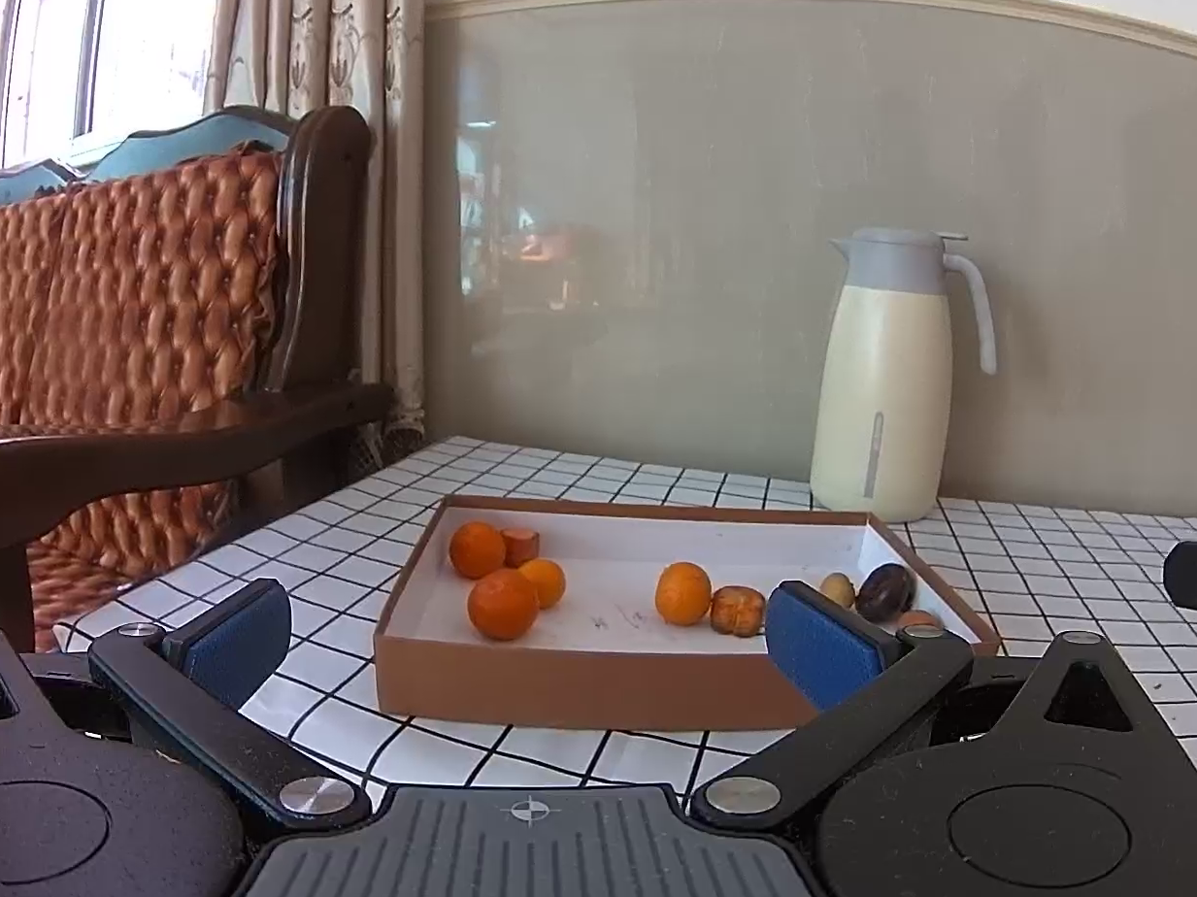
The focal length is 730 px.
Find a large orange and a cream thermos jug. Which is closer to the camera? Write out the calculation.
Large orange: pixel (501, 606), depth ≈ 41.6 cm
Cream thermos jug: pixel (883, 413), depth ≈ 61.2 cm
Compare the depths: 41.6 < 61.2
Answer: large orange
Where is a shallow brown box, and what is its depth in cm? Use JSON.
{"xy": [598, 663], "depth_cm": 33.1}
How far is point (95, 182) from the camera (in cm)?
93.9
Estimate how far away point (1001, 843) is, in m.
0.047
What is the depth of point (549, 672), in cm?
33.4
